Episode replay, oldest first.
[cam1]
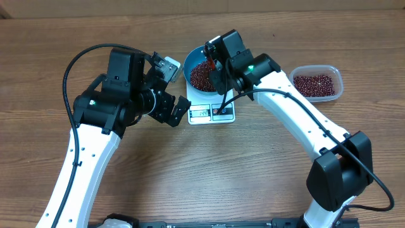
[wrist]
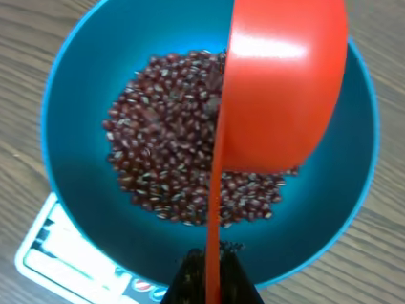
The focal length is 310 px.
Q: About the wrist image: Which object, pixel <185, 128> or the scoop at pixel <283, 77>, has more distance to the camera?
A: pixel <185, 128>
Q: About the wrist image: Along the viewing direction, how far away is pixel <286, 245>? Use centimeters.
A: 16.7 cm
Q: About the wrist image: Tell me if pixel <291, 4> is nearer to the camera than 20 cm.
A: yes
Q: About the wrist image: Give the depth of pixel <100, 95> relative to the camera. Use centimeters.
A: 19.3 cm
